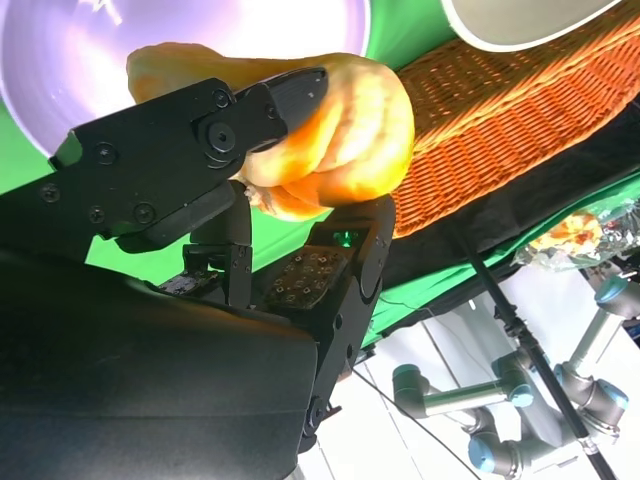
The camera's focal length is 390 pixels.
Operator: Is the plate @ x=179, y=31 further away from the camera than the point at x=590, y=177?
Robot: No.
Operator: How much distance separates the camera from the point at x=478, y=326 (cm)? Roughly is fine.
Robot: About 166 cm.
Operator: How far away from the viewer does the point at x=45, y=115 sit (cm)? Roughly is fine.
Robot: About 20 cm.
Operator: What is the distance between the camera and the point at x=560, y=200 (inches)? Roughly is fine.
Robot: About 34 in.
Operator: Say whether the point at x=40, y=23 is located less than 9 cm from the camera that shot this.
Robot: No.
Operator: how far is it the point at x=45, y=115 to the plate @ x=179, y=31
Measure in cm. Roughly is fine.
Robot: About 8 cm.
